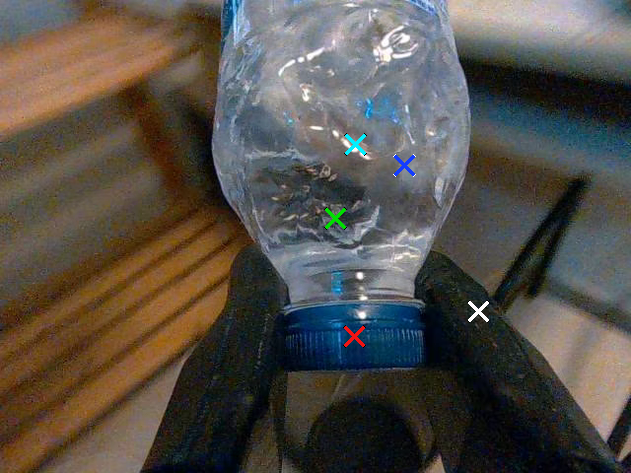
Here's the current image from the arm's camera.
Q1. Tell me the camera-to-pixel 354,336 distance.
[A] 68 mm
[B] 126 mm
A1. [A]

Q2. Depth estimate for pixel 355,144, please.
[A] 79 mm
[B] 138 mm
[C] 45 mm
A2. [A]

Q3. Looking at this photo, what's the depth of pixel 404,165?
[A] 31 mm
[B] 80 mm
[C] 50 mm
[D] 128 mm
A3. [B]

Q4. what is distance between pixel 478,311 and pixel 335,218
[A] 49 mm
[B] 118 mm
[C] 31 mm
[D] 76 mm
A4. [C]

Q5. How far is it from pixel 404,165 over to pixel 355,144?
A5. 11 mm

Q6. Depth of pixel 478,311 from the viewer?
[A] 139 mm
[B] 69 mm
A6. [B]

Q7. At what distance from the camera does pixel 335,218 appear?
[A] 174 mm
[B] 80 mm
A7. [B]

